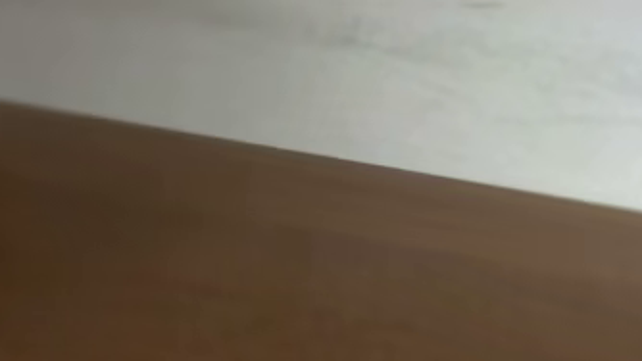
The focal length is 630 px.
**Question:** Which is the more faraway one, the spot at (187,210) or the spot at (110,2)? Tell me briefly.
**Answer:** The spot at (110,2).

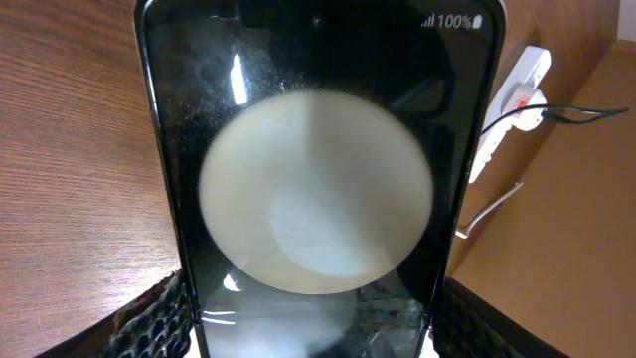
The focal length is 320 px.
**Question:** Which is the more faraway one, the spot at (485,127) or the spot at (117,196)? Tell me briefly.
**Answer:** The spot at (485,127).

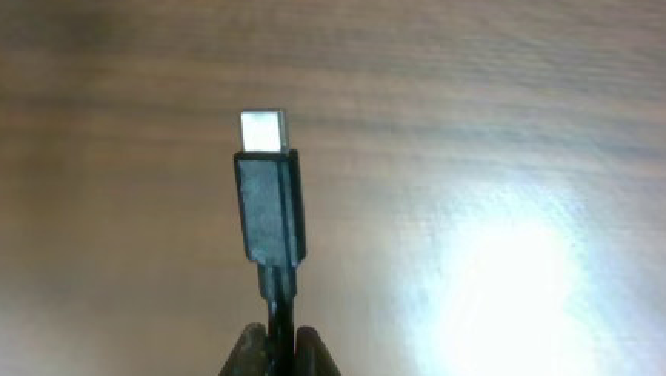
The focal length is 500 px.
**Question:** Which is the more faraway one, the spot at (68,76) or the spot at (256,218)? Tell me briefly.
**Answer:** The spot at (68,76).

